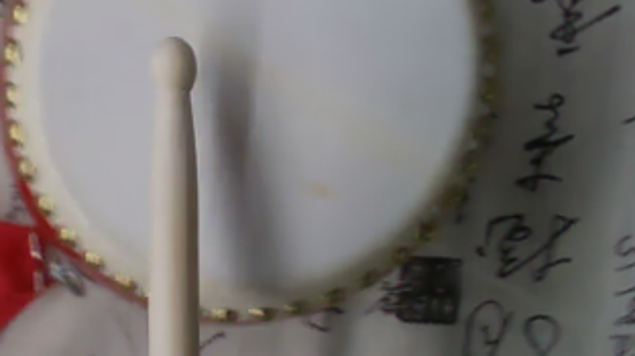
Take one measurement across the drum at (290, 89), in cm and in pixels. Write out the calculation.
Physical span ≈ 16.3 cm
Edge pixels: (1, 89), (493, 89)
Span in the image = 493 - 1 = 492 px
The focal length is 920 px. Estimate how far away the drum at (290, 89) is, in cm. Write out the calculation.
Depth = focal length × physical span / span in the image = 920 × 16.3 / 492 = 30.5 cm
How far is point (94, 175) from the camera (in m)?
0.298
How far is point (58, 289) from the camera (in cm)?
41.5
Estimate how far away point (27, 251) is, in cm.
40.2
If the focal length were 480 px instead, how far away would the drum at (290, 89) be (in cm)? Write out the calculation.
Depth = focal length × physical span / span in the image = 480 × 16.3 / 492 = 15.9 cm
